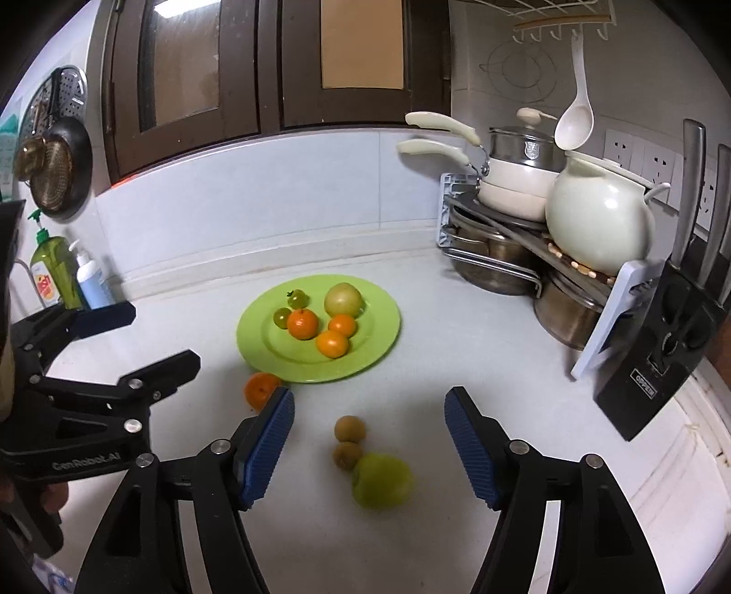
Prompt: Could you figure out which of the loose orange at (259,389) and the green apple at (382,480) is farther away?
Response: The loose orange.

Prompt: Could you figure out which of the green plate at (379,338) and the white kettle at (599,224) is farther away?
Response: The green plate.

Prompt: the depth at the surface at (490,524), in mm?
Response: 172 millimetres.

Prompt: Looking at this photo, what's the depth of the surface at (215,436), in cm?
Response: 24.3 centimetres.

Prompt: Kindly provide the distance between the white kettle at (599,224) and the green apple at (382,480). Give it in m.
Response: 0.318 metres.

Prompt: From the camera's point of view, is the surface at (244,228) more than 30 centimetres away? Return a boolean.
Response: True

